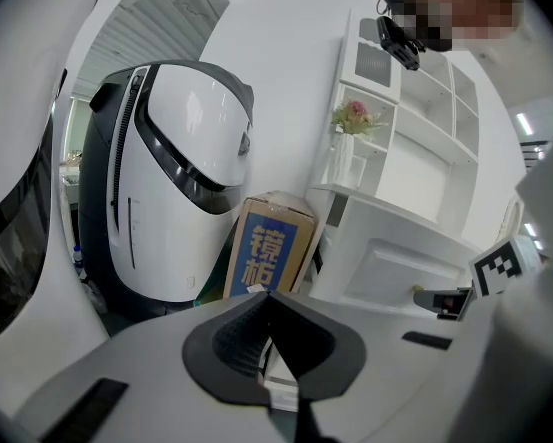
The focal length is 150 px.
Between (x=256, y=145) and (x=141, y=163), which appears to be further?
(x=256, y=145)

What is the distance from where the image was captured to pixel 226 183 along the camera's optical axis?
0.48 m

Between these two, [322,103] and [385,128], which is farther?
[322,103]

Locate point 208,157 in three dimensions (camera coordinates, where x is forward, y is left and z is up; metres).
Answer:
(0.382, 0.190, 0.182)

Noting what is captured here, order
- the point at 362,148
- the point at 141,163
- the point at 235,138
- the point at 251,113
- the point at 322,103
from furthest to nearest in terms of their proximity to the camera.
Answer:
1. the point at 322,103
2. the point at 362,148
3. the point at 251,113
4. the point at 235,138
5. the point at 141,163

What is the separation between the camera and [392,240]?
207 mm

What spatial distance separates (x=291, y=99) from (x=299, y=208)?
81.7 cm

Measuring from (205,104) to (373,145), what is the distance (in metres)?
0.66

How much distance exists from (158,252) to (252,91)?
68.6 cm

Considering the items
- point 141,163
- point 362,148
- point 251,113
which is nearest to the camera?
point 141,163

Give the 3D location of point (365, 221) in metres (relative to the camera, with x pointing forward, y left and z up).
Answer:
(0.205, -0.130, 0.000)

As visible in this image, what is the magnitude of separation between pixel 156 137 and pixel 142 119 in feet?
0.27

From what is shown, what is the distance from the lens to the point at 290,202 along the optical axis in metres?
0.41

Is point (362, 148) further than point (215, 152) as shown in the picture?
Yes

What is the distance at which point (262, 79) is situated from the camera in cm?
74.2

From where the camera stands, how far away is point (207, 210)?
42.4 cm

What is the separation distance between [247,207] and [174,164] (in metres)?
0.25

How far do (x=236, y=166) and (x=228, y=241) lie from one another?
33.3 cm

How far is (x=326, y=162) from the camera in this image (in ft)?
1.88

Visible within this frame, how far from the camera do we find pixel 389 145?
21.66 inches

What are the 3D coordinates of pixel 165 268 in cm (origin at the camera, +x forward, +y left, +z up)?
(38.8, 34.1, -14.7)

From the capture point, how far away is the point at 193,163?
0.36 m

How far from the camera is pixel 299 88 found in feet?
2.41
